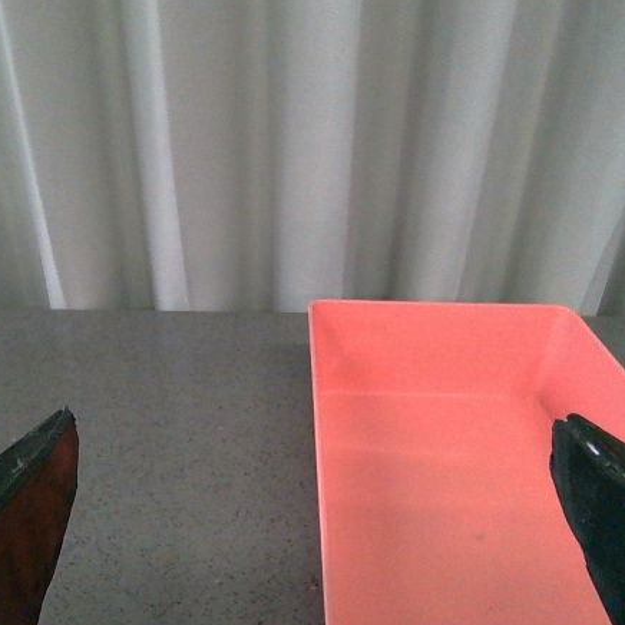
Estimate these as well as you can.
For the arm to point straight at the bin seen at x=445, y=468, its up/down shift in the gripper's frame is 11.8 in down.
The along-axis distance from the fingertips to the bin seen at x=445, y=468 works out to 10.9 in.
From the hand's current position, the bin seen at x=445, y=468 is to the right.
